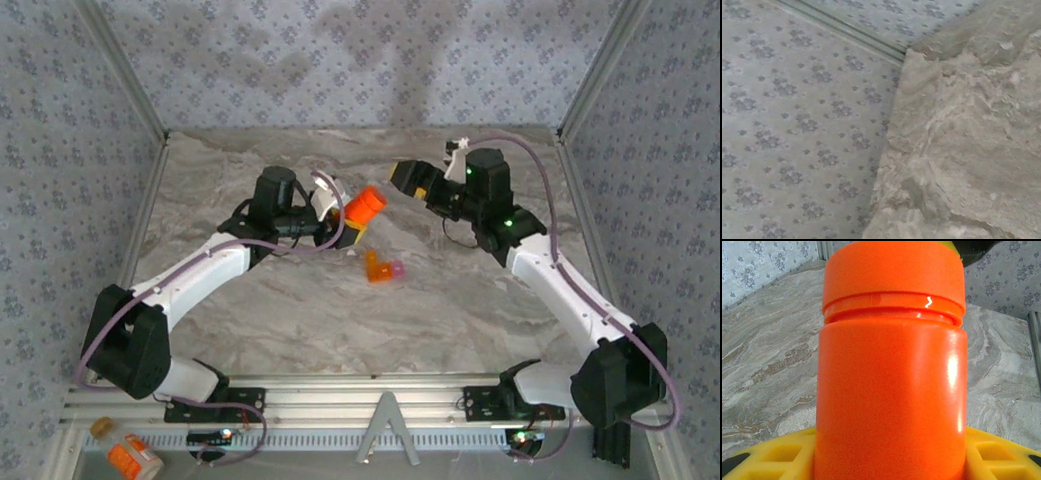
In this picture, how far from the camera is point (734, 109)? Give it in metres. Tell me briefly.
0.737 meters from the camera.
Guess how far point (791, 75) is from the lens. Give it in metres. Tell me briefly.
The depth is 0.796 meters.
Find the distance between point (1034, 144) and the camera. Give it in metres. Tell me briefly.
The camera is 0.425 meters from point (1034, 144).
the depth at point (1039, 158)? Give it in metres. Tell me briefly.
Close to 0.410 meters.
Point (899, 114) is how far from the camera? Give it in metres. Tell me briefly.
0.784 meters from the camera.
